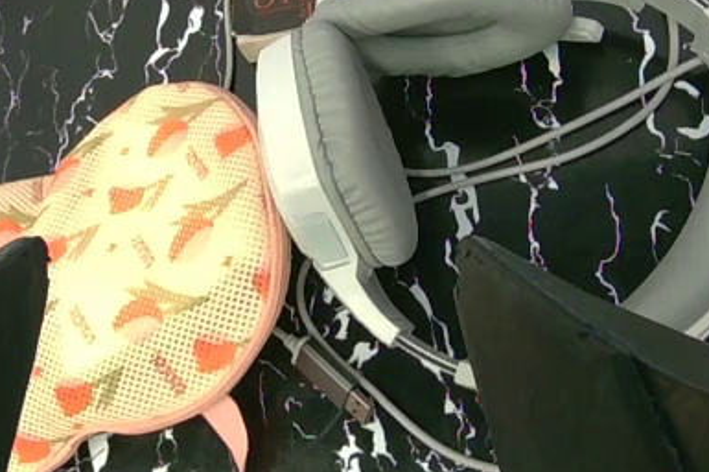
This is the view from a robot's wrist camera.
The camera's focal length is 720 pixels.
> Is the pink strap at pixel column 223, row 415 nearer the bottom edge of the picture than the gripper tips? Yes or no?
Yes.
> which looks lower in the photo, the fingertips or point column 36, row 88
The fingertips are lower in the photo.
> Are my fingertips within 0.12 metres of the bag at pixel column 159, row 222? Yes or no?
No
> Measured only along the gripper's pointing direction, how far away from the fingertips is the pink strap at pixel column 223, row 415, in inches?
The pink strap at pixel column 223, row 415 lies ahead of the gripper tips, along the gripper axis, by 1.9 inches.
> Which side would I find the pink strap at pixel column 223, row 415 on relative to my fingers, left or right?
In the photo, the pink strap at pixel column 223, row 415 is found to the left of the gripper.
